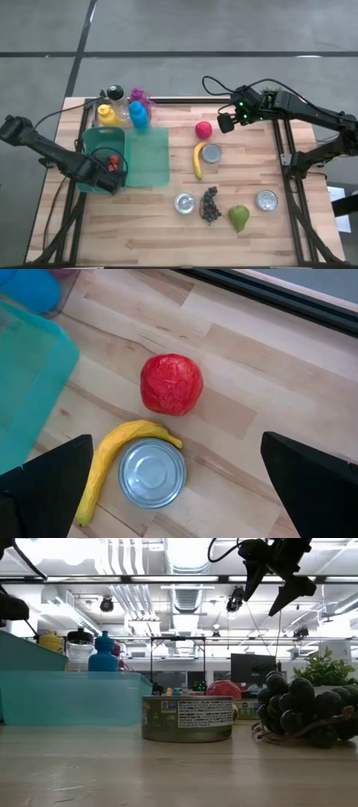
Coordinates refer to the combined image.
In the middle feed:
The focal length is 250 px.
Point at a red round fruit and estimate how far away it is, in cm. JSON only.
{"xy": [172, 384], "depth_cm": 27.7}
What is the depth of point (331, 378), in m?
0.309
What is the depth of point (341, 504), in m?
0.067
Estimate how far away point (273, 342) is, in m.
0.332
